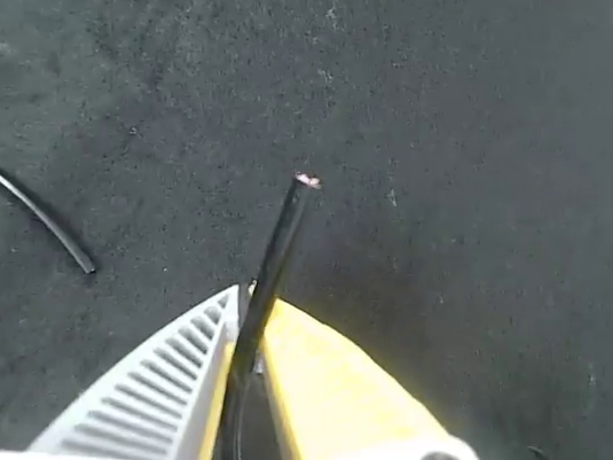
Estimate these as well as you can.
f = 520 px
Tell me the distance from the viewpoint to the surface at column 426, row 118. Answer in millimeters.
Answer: The surface at column 426, row 118 sits about 253 millimeters away.
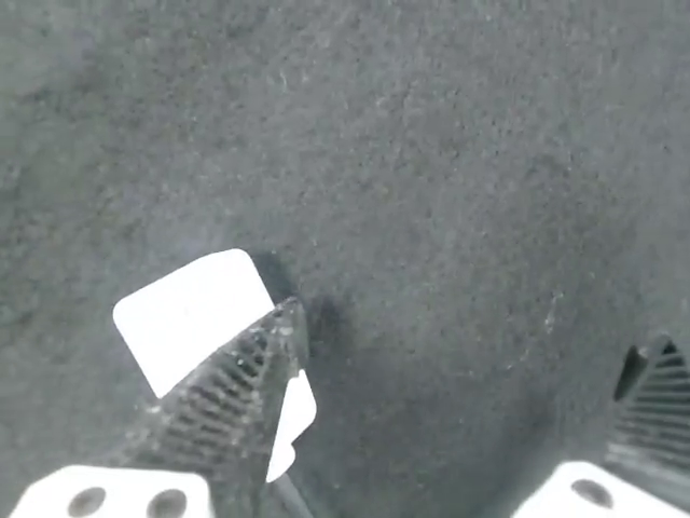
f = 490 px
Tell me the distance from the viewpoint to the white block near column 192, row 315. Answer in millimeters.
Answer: The white block near column 192, row 315 sits about 122 millimeters away.
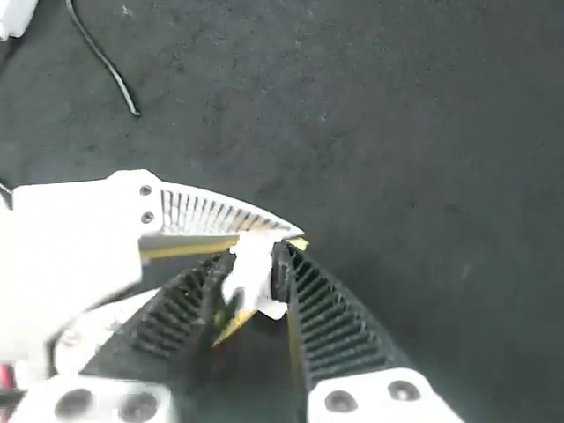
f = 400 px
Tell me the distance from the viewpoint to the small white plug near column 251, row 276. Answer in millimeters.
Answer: The small white plug near column 251, row 276 sits about 122 millimeters away.
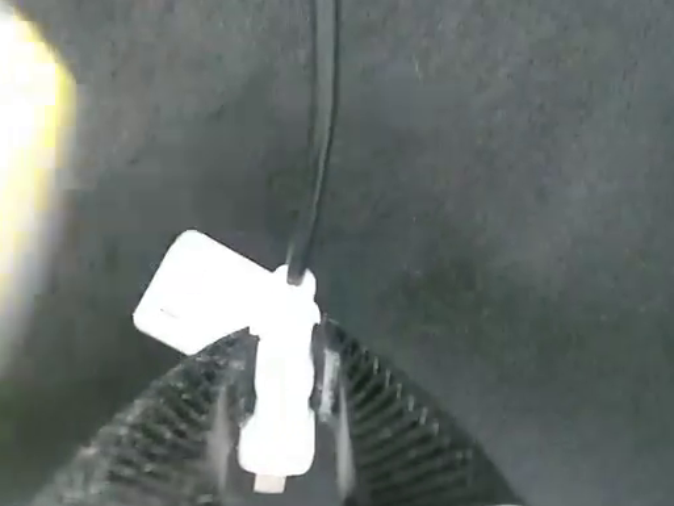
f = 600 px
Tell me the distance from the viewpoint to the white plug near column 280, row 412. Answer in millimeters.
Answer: The white plug near column 280, row 412 sits about 118 millimeters away.
